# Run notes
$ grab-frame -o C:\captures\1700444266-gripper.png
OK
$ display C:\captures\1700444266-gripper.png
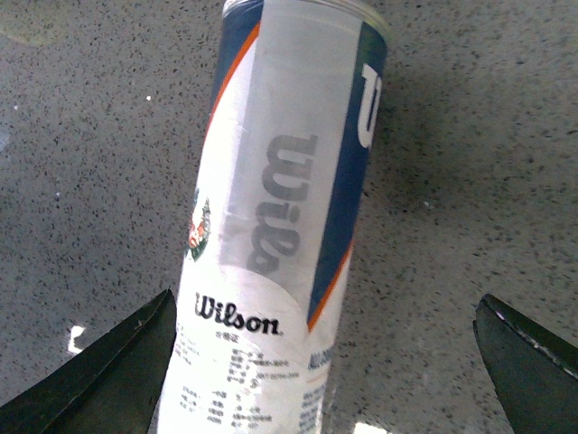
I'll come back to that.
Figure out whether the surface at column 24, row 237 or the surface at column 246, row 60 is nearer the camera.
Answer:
surface at column 246, row 60
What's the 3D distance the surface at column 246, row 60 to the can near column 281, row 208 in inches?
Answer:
2.1
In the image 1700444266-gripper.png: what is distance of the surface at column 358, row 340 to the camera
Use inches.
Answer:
7.2
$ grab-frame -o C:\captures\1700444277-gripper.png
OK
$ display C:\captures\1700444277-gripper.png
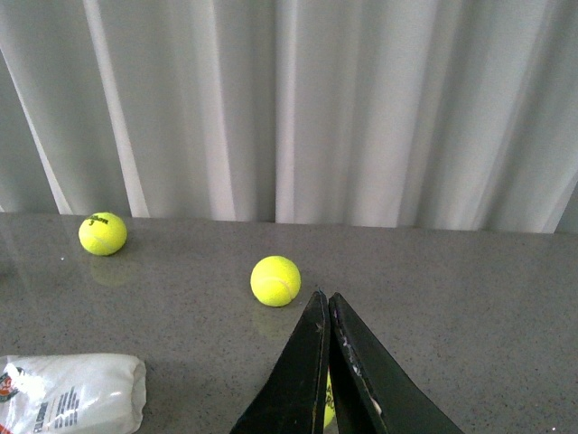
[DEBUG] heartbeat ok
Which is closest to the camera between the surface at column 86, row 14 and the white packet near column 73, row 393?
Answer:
white packet near column 73, row 393
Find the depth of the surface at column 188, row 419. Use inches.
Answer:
13.9
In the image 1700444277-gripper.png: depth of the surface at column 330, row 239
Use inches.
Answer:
26.0
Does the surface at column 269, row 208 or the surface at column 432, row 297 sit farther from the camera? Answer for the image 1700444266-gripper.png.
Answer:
surface at column 432, row 297
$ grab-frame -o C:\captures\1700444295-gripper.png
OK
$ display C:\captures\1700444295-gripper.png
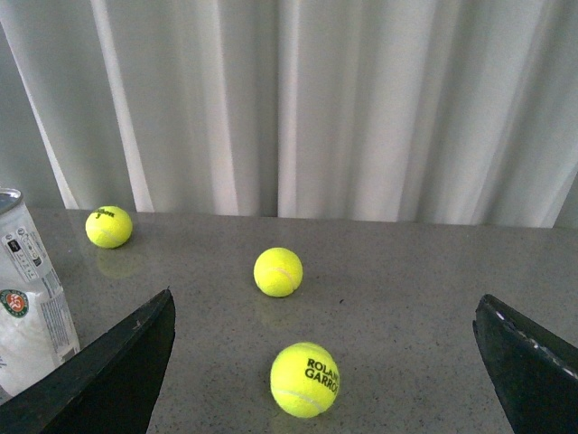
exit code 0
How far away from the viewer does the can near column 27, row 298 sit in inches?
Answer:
11.9
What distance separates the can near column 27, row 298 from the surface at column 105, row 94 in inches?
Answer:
16.9
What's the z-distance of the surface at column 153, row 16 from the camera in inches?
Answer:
21.4
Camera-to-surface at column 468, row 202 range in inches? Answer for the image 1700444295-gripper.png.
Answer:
27.2
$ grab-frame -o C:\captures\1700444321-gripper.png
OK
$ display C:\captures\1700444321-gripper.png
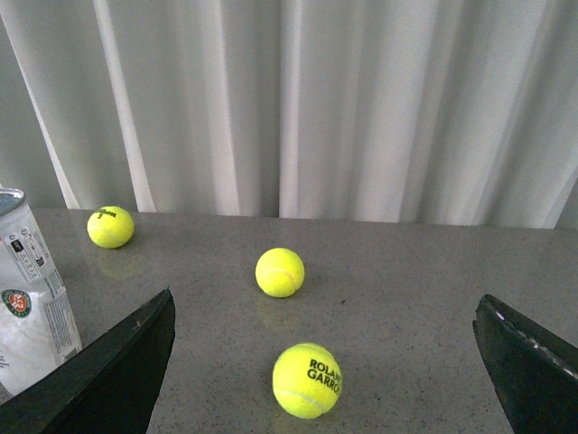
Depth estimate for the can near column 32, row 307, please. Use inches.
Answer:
12.0
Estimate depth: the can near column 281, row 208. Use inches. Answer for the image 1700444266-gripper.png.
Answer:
5.0
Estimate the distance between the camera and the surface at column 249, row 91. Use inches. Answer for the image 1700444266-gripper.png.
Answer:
4.9
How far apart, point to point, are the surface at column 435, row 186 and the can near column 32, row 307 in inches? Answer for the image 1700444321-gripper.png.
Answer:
26.4
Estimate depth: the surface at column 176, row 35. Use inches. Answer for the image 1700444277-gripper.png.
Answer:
21.6
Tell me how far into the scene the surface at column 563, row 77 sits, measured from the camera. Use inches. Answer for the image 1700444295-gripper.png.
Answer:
22.7
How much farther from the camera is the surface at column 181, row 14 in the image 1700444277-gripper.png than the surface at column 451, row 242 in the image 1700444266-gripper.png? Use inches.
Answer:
14.0
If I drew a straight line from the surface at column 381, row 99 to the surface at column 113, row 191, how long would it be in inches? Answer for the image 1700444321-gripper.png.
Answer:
21.6
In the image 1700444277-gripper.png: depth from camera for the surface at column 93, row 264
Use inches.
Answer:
22.6
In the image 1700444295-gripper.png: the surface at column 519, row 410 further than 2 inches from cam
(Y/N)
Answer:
Y
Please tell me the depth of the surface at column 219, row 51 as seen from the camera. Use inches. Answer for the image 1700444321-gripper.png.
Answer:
21.6
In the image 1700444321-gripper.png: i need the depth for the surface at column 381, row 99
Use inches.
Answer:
23.5
